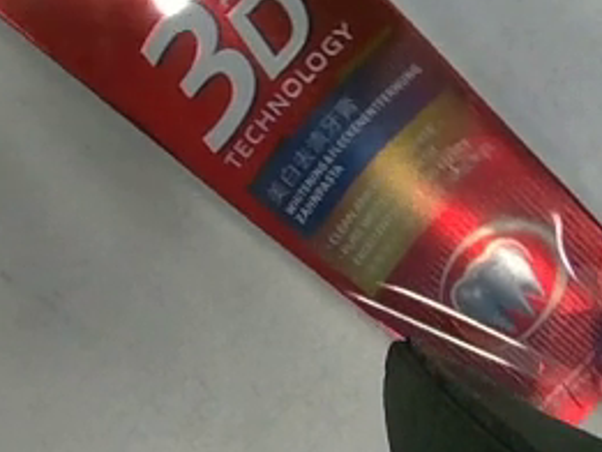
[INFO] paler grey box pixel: no paler grey box visible
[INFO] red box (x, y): (312, 213)
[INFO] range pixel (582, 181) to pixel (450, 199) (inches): 3
